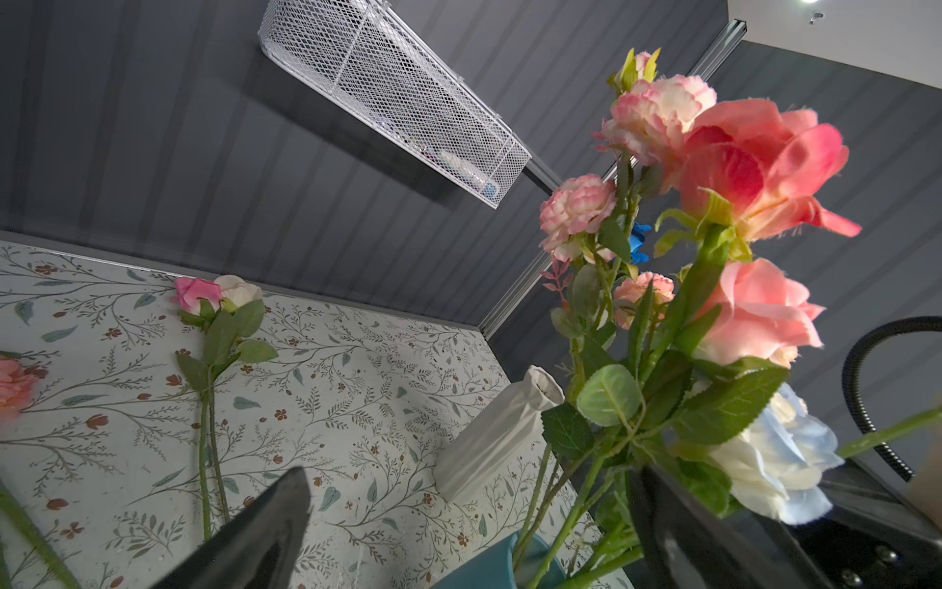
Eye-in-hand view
Quick question, how long is the white vase @ x=505, y=426 in mm? Roughly is fine. Write numbers in words.
two hundred forty-seven millimetres

Estimate the distance from the camera to the white vase @ x=505, y=426. In mm, please. Roughly is fine. Write numbers in words.
four hundred sixty-four millimetres

